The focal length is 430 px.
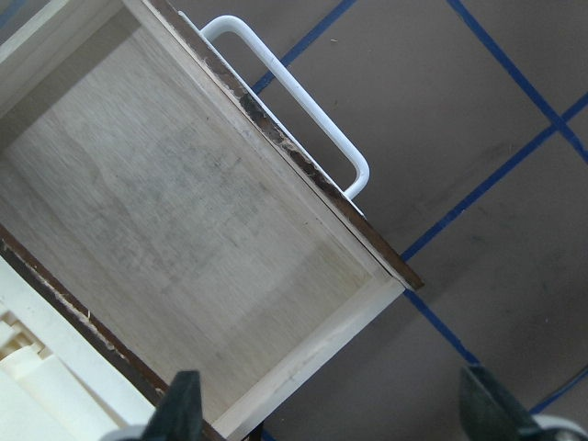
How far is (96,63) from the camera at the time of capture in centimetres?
33.5

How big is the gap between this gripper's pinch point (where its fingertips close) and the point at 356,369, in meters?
0.347

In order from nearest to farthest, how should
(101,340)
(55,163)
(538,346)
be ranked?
(101,340) → (55,163) → (538,346)

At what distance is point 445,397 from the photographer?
0.484 meters

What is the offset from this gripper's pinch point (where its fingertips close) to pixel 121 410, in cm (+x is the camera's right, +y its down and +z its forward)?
(-11.5, 5.3, 9.1)

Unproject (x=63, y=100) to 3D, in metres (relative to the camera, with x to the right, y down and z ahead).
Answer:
(-0.184, -0.097, 0.338)

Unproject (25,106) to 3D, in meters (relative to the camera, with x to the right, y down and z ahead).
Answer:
(-0.214, -0.092, 0.337)

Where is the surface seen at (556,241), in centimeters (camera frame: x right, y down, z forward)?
(28.1, 2.0, 45.8)

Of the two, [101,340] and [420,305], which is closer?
[101,340]

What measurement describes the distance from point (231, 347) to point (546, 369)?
36.0 centimetres

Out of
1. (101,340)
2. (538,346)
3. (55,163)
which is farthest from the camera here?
(538,346)

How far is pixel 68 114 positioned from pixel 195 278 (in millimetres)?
165

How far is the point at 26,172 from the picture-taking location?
1.121 feet

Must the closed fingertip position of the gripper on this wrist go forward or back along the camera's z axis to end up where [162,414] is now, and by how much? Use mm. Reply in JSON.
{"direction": "back", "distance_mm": 45}

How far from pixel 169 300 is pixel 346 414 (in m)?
0.266

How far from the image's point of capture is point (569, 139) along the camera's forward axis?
1.458 ft

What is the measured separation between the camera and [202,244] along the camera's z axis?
35.2 cm

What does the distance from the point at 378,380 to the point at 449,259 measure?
0.159m

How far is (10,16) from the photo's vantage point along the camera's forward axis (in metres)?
0.449

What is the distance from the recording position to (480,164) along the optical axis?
1.481ft

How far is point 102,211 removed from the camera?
0.346m

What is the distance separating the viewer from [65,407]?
8.85 inches

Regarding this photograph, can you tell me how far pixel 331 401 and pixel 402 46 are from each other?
39.6 centimetres

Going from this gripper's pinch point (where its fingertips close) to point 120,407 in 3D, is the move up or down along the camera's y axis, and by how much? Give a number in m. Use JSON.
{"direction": "down", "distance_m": 0.052}

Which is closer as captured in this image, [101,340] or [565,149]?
[101,340]

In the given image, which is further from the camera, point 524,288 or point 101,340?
point 524,288
